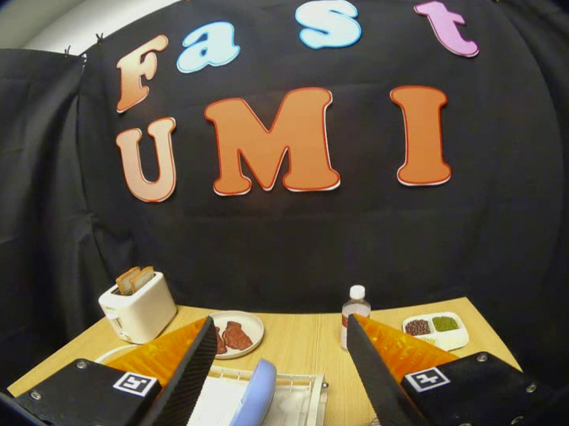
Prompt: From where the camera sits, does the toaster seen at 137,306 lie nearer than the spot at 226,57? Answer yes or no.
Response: yes

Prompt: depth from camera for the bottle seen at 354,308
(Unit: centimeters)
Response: 45.9 cm

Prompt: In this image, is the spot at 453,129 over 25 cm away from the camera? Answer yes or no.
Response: yes

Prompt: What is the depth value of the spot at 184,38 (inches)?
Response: 24.0 in

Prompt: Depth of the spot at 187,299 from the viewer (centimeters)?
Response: 85.0 cm

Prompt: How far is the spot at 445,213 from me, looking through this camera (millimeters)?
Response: 589 mm

